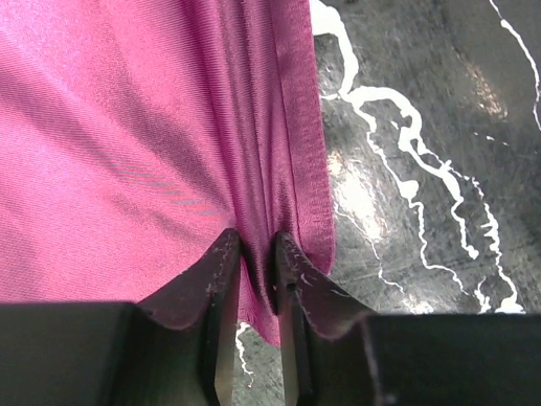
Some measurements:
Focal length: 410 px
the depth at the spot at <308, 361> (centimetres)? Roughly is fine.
about 7 cm

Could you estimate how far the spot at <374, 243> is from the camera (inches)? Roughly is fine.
about 6 in

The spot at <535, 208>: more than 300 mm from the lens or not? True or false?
false

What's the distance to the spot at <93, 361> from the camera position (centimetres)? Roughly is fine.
about 3 cm

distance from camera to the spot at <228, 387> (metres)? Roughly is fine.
about 0.12 m

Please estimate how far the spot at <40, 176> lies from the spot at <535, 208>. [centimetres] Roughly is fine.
about 18 cm

